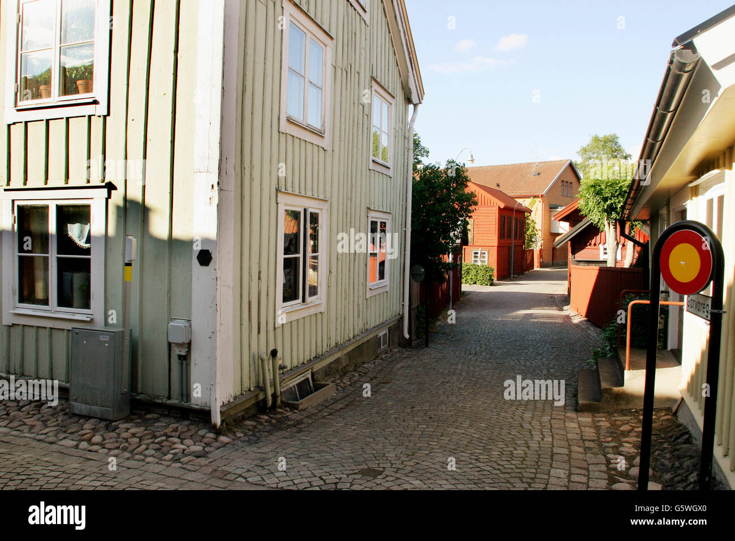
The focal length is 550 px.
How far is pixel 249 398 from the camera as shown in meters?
6.10

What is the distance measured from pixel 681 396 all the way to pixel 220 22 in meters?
6.53

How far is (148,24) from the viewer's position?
231 inches

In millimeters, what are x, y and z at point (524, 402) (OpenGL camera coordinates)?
(2216, -1862, -7684)

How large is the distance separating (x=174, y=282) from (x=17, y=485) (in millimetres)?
2266

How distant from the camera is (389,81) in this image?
11461 mm

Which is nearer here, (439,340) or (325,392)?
(325,392)

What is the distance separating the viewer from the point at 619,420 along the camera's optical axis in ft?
21.8

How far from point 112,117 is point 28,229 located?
1801 mm

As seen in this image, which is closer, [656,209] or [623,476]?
[623,476]

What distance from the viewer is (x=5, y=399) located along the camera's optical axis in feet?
20.8

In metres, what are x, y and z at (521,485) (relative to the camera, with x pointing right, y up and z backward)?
(1.33, -1.85, -4.70)

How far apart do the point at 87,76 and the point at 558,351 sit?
32.7 feet

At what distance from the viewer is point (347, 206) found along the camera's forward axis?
923cm

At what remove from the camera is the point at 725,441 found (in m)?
4.32

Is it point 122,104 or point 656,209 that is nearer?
point 122,104

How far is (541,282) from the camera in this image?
34.6 meters

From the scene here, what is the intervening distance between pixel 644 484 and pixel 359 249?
6.85 meters

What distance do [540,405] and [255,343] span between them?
405 cm

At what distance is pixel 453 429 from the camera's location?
634 cm

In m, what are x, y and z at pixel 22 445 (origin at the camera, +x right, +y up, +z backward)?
(-3.24, -1.64, -5.12)
